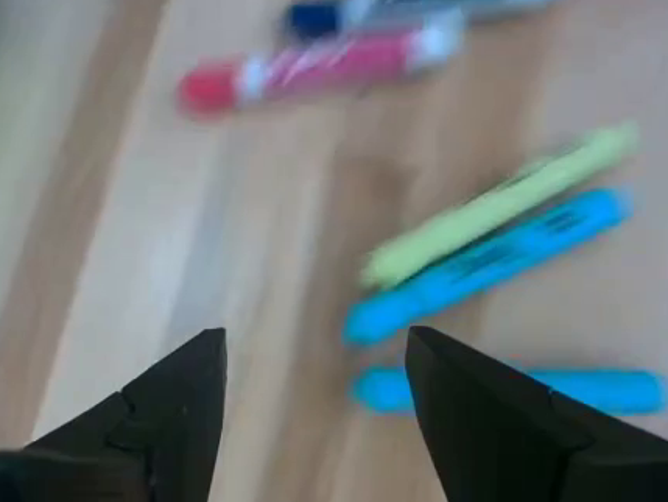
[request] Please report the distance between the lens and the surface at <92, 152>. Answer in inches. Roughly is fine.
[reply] Around 9 in
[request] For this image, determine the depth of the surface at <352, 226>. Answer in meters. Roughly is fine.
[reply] Around 0.23 m
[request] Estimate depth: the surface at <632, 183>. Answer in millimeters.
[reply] Around 241 mm
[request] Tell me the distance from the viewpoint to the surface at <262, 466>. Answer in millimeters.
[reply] Around 211 mm
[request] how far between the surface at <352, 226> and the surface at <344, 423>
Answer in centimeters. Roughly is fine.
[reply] Around 9 cm
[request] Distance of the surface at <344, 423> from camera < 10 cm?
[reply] No
